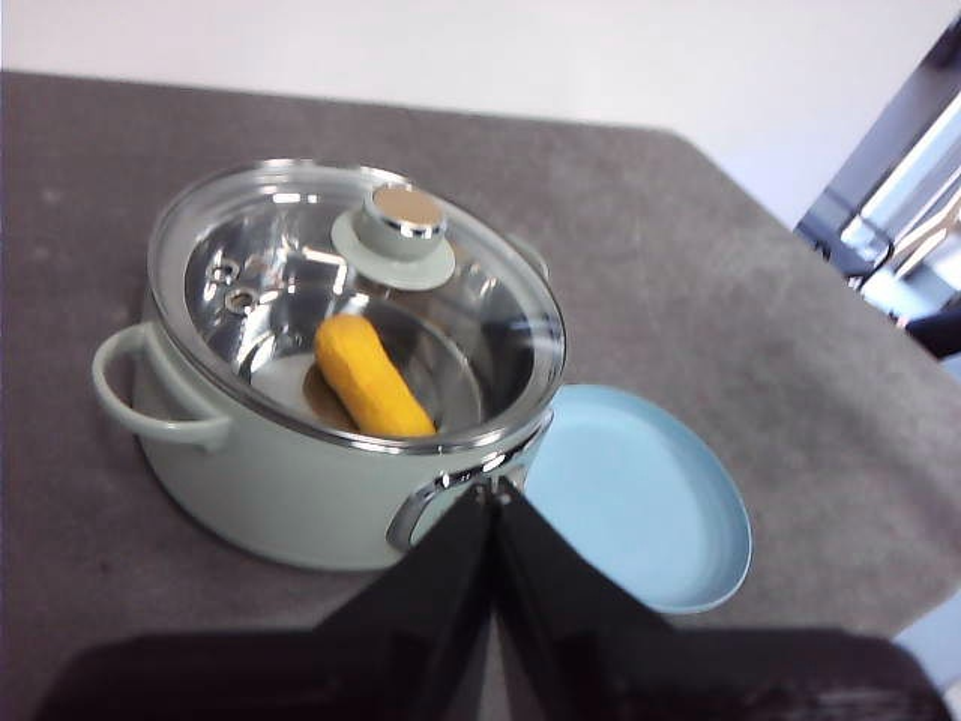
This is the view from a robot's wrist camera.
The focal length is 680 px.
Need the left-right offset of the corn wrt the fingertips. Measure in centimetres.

7.8 to the left

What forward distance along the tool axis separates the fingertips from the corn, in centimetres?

27.8

